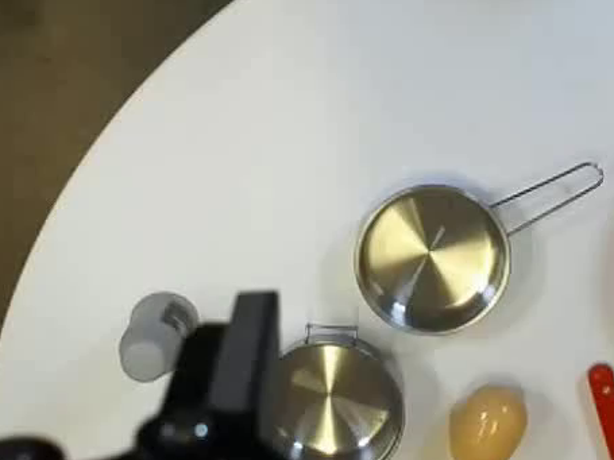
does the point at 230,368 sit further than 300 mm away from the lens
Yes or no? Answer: no
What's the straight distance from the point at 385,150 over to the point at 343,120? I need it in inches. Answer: 1.3
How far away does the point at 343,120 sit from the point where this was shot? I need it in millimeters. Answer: 644
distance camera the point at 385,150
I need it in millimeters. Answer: 644
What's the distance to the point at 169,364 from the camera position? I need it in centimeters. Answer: 62.9
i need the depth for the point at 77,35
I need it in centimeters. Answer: 146.8
